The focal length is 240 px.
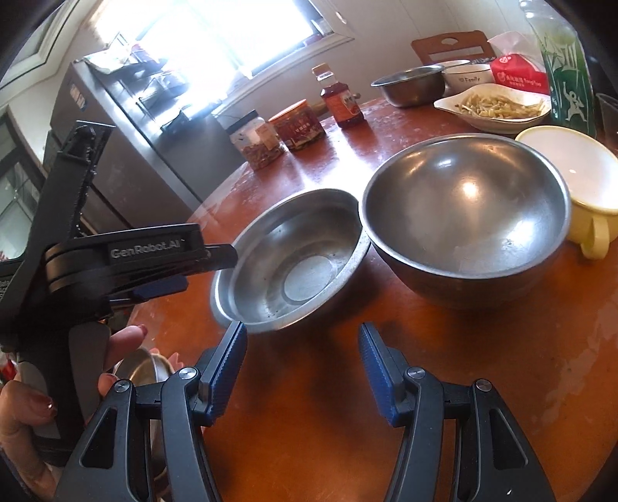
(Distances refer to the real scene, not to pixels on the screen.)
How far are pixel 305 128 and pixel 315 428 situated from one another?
515 mm

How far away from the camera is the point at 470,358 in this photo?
0.096 m

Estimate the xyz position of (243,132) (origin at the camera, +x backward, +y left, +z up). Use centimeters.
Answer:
(-48.9, 14.6, 31.1)

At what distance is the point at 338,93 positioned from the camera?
38.1cm

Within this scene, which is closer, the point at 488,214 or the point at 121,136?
the point at 488,214

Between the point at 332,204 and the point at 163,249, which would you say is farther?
the point at 332,204

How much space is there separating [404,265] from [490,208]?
0.085m

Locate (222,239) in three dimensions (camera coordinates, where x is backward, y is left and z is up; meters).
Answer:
(-0.377, 0.137, 0.041)

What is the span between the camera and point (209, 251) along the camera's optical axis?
149 millimetres

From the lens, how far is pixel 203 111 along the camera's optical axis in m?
0.885

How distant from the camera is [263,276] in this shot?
22.5 cm

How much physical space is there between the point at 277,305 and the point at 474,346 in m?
0.154

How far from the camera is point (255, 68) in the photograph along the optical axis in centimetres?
101.8

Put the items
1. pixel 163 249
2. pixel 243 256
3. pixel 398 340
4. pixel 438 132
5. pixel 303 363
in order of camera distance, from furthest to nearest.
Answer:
pixel 438 132 > pixel 243 256 > pixel 303 363 > pixel 398 340 > pixel 163 249

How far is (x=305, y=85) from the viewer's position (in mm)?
1033

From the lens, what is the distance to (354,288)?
6.75 inches

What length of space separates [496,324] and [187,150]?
123.1 centimetres
